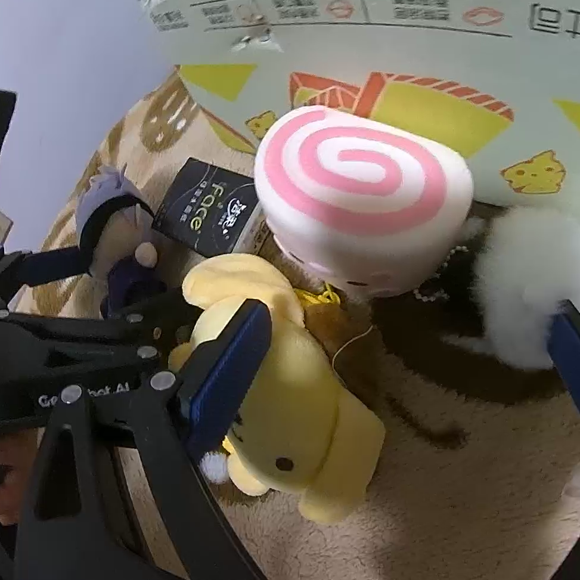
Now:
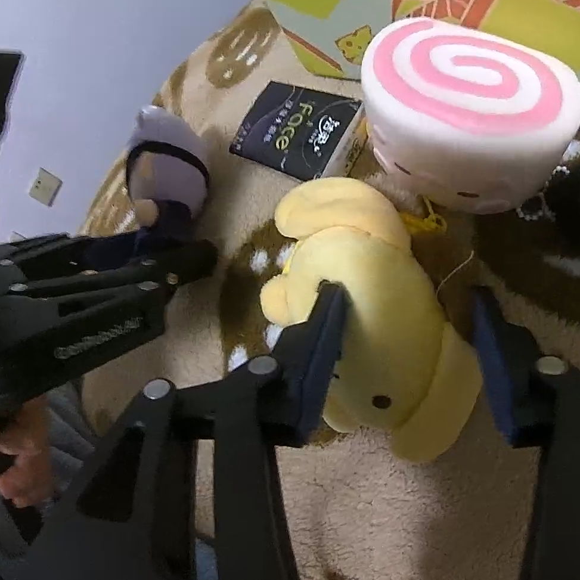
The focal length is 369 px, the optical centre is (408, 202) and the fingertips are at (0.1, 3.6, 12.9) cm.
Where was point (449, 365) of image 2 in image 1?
[347, 431]
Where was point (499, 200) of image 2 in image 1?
[386, 288]
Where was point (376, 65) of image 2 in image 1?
[266, 161]
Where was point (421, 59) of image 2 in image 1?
[308, 155]
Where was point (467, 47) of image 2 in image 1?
[354, 140]
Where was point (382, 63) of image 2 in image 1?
[272, 158]
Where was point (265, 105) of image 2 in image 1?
[183, 183]
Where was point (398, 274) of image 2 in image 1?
[291, 343]
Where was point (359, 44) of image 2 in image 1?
[265, 126]
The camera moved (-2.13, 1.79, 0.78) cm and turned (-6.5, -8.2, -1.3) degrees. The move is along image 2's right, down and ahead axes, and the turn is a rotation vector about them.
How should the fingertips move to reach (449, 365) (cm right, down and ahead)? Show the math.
In image 1: (347, 431)
Lens distortion: too large to triangulate
Depth by eye: about 11.0 cm
Right of the camera: about 1.3 cm
Down from the camera: about 5.2 cm
From the fingertips = (right, down, depth) - fingertips = (1.3, 5.2, 11.0) - (0.1, 3.6, 12.9) = (1.2, 1.6, -1.9) cm
Between the fingers? maybe
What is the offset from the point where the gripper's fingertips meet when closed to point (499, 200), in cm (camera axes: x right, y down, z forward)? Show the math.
In image 1: (386, 288)
Lens distortion: small
With the camera's turn undone = (386, 288) rotated by (6.5, 8.2, 1.3) degrees = (437, 245)
Disparity in x = 437 - 499 = -62 px
Pixels from centre = 437 - 408 = 29 px
Depth = (focal length * move right - pixels from centre * move ahead) / disparity = (369 * (-2.13) - 29 * 0.78) / (-62) = (-785.97 - 22.62) / (-62) = -808.59 / (-62) = 13.0 cm
Right of the camera = (x - centre x) * depth / focal length = (499 - 408) * 13.0 / 369 = 3.2 cm
Down from the camera = (y - centre y) * depth / focal length = (200 - 202) * 13.0 / 369 = -0.1 cm
From the fingertips = (right, down, depth) - fingertips = (3.2, -0.1, 13.0) - (0.1, 3.6, 12.9) = (3.1, -3.7, 0.1) cm
Between the fingers? no
